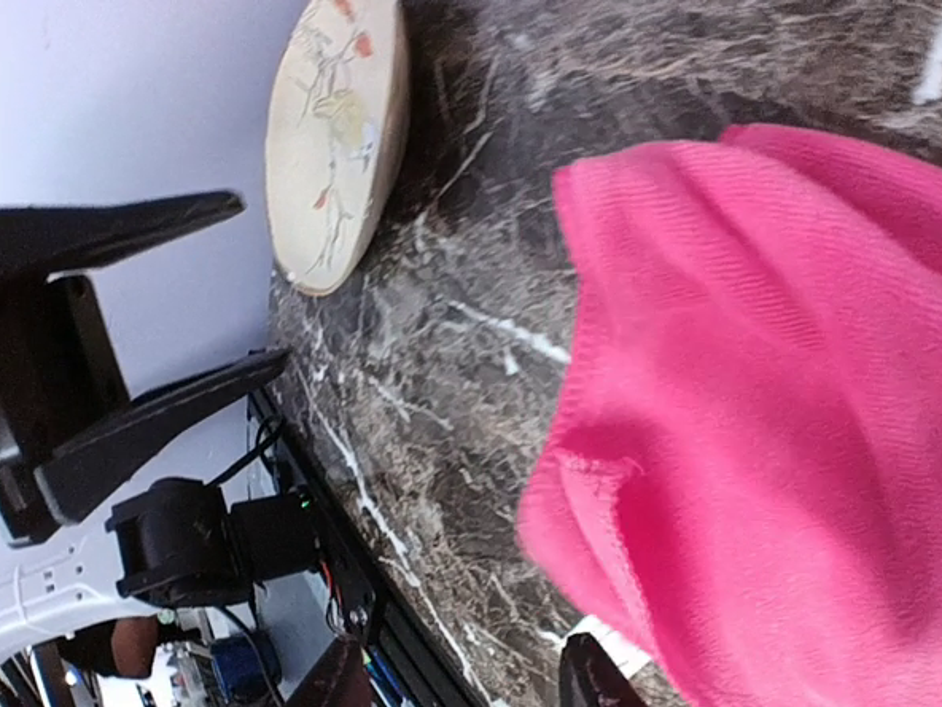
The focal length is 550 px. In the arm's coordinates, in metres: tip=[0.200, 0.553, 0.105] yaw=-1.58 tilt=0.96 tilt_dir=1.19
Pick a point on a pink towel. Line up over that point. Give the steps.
Pink towel: pixel (756, 492)
Spot straight below the gripper: (679, 548)
Error right in the picture ≈ 0.020 m
Error up in the picture ≈ 0.021 m
Picture right, in the arm's axes = (cos(yaw), sin(yaw)) = (cos(-1.58), sin(-1.58)) = (-0.009, -1.000)
Picture up, in the arm's axes = (-sin(yaw), cos(yaw)) = (1.000, -0.009)
Move = error right × picture right + error up × picture up = 0.020 × (-0.009, -1.000) + 0.021 × (1.000, -0.009) = (0.021, -0.020) m
Goal = tip + move = (0.200, 0.553) + (0.021, -0.020) = (0.221, 0.533) m
Length of the move = √(0.021² + (-0.020)²) = 0.029 m
Already lined up (within 0.02 m)? 0.029 ≥ 0.02, so no
